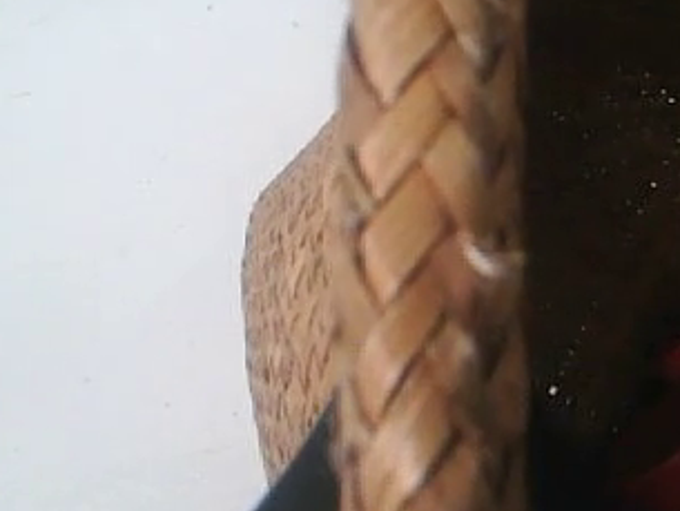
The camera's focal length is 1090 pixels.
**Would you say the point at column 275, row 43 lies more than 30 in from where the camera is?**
no

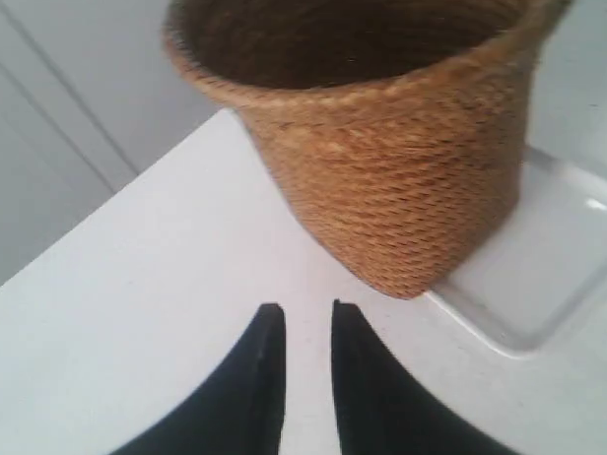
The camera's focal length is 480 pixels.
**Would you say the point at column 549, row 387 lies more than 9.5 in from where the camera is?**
yes

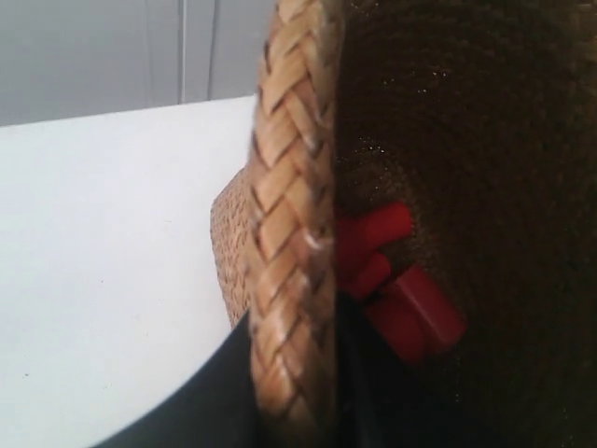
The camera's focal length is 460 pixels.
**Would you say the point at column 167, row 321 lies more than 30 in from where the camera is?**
no

